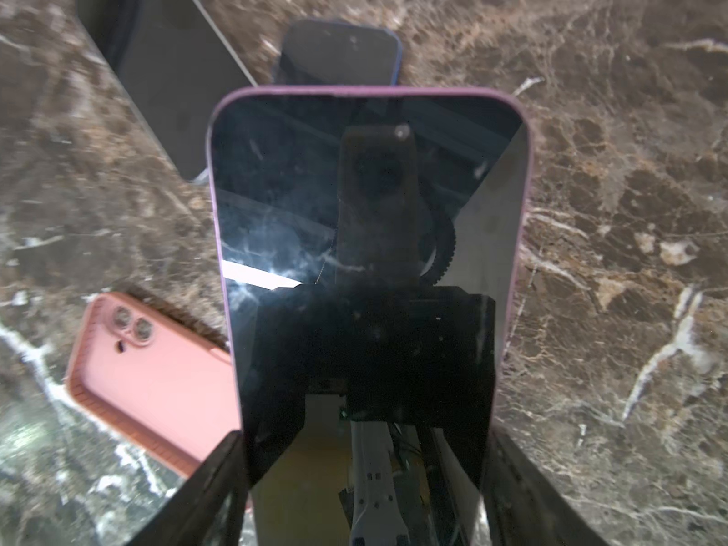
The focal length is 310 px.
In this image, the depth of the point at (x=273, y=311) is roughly 7.4 cm.
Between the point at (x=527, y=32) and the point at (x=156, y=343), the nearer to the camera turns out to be the point at (x=527, y=32).
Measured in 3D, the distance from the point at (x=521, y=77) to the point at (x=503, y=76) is 0.9 cm.
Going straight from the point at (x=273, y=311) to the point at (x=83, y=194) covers 22.5 cm.
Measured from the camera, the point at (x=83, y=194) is 20.9 cm away.
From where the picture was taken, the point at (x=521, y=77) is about 16.3 cm away.
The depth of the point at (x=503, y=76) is 16.5 cm.
